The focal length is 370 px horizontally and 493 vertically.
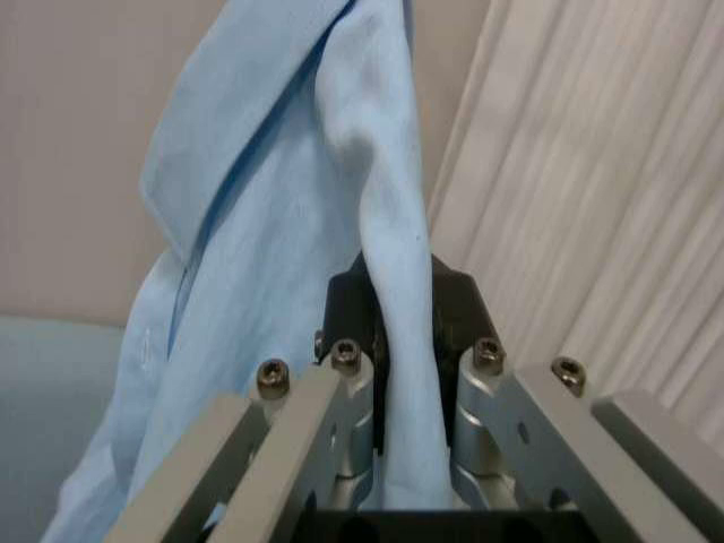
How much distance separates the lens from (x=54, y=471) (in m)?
0.54

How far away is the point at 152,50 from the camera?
47.3cm

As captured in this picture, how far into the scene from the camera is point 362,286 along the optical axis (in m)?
0.12

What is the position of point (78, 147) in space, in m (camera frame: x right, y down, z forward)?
(-0.363, -0.123, 0.472)

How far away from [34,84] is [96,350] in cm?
28.9

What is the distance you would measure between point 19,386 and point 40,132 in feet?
0.89

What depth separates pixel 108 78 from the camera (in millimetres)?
463

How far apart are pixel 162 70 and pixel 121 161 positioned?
10.8 cm

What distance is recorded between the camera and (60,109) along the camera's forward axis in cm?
45.2

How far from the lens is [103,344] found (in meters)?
0.57

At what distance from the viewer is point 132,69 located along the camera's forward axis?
0.47 meters

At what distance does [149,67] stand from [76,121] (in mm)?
104

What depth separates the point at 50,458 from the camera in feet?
1.74

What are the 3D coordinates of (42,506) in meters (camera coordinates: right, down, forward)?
(-0.468, 0.257, 0.540)

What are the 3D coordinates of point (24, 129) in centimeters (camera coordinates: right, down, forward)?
(-40.7, -13.2, 44.4)

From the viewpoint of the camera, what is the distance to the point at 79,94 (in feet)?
1.49
